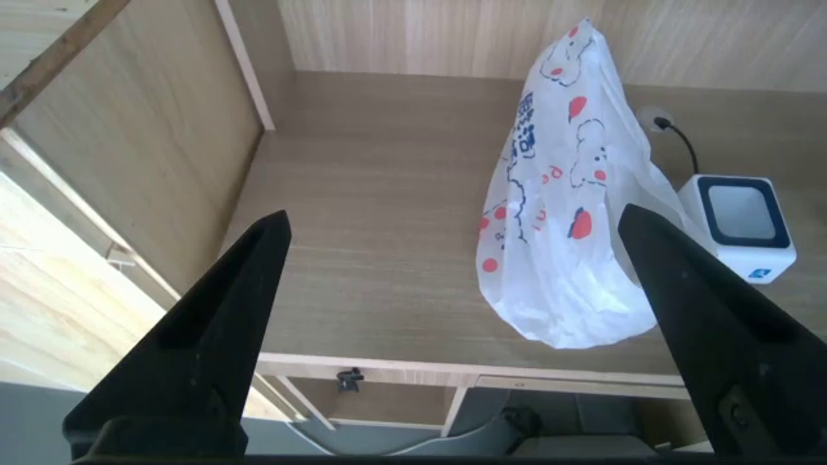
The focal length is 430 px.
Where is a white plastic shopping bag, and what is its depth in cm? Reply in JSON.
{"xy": [575, 169], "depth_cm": 40.4}
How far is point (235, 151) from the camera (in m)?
0.564
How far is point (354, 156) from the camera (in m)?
0.596
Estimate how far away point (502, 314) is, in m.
0.436
